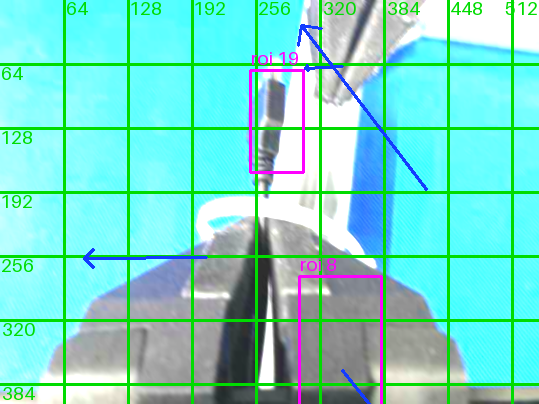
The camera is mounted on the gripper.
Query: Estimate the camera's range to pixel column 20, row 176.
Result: 23.6 cm.
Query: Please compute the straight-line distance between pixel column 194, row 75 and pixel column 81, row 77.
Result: 5.3 cm.
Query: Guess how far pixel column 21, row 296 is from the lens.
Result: 21.4 cm.
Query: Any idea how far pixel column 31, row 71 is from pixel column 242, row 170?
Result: 11.4 cm.
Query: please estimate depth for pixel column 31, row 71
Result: 26.0 cm.
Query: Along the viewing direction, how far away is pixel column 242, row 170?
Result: 24.1 cm.
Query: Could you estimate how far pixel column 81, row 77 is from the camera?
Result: 26.0 cm.
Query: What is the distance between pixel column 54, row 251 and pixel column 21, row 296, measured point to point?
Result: 2.1 cm.
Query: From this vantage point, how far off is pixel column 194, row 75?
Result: 26.2 cm.
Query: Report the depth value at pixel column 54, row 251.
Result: 22.3 cm.
